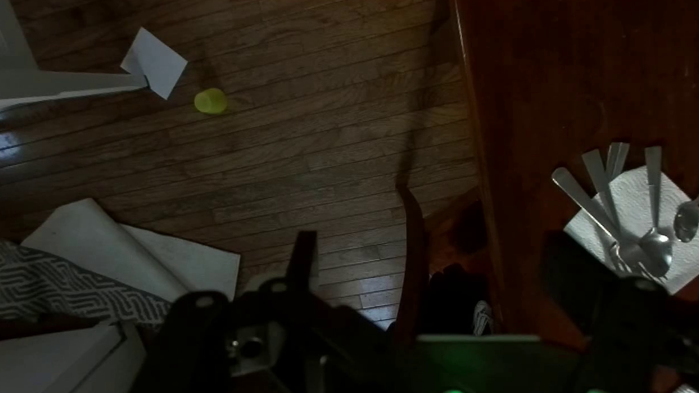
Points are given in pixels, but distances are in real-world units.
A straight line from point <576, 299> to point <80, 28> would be five feet long.
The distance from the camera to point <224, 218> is four feet.
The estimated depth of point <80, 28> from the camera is four feet.
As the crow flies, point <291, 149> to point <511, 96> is three feet.
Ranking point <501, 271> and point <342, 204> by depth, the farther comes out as point <342, 204>.
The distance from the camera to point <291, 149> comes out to four feet.
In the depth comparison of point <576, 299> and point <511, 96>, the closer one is point <576, 299>.
